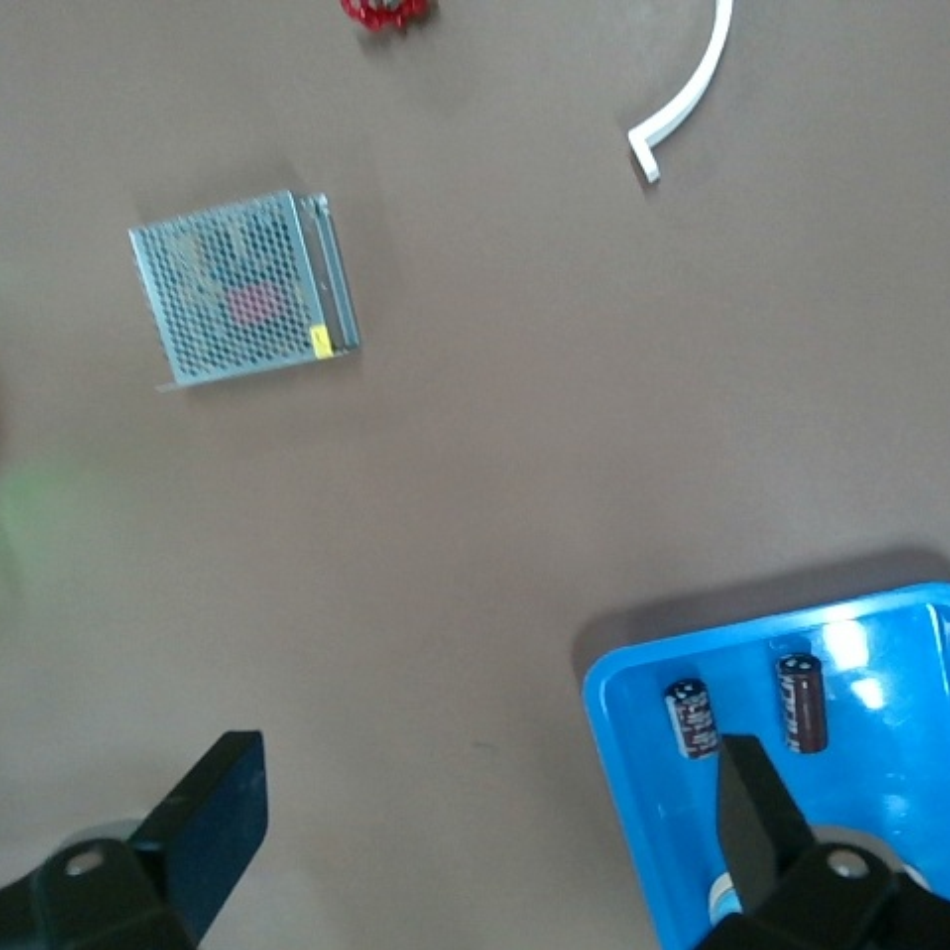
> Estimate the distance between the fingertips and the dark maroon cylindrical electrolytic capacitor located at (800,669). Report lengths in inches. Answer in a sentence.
The gap from the gripper tips to the dark maroon cylindrical electrolytic capacitor located at (800,669) is around 15.3 inches.
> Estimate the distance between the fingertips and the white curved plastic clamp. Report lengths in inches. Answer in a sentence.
The gap from the gripper tips to the white curved plastic clamp is around 15.2 inches.
